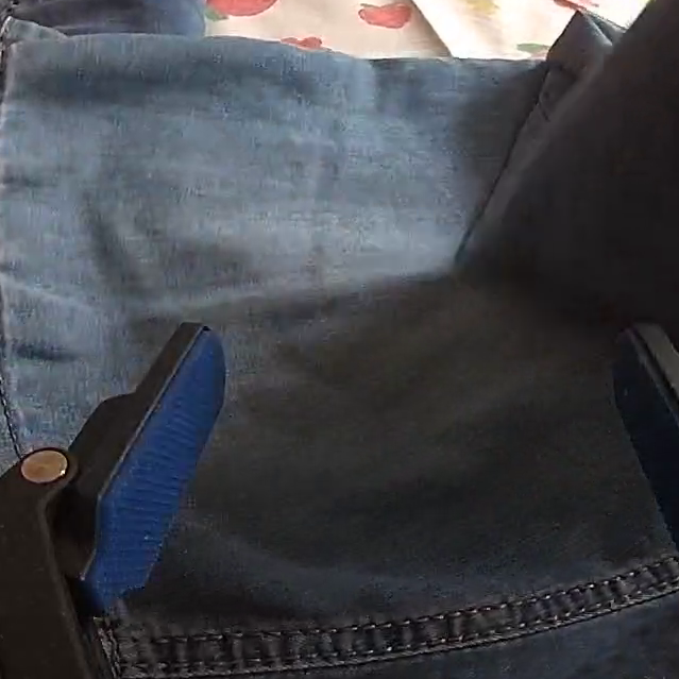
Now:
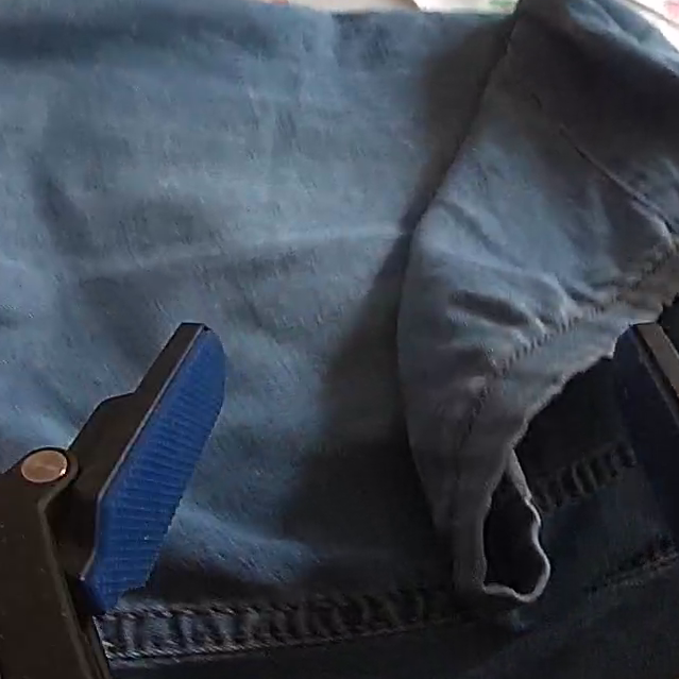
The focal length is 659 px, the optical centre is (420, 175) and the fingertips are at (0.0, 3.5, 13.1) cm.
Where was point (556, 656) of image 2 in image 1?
[579, 672]
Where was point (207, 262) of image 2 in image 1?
[252, 304]
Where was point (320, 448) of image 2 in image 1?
[355, 482]
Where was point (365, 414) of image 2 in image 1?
[398, 449]
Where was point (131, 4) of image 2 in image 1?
[180, 52]
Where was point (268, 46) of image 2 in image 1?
[310, 93]
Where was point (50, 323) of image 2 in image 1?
[101, 359]
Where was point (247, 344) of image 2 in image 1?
[288, 384]
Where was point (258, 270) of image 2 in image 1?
[301, 312]
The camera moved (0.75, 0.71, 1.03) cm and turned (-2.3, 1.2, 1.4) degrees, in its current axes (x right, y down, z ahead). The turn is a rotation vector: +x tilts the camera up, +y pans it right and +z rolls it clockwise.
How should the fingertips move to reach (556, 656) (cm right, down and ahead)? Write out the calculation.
Match in image 1: (579, 672)
Lens distortion: too large to triangulate
Depth by eye ≈ 11.5 cm
Right of the camera ≈ 3.0 cm
Down from the camera ≈ 10.6 cm
From the fingertips = (right, down, depth) - fingertips = (3.0, 10.6, 11.5) - (0.0, 3.5, 13.1) = (3.0, 7.1, -1.6) cm
Between the fingers? no
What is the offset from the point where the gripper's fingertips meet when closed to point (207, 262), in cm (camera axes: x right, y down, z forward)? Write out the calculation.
Match in image 1: (252, 304)
Lens distortion: too large to triangulate
Depth by eye ≈ 17.6 cm
Right of the camera ≈ -5.9 cm
Down from the camera ≈ 2.4 cm
From the fingertips = (right, down, depth) - fingertips = (-5.9, 2.4, 17.6) - (0.0, 3.5, 13.1) = (-5.9, -1.1, 4.5) cm
Between the fingers? no
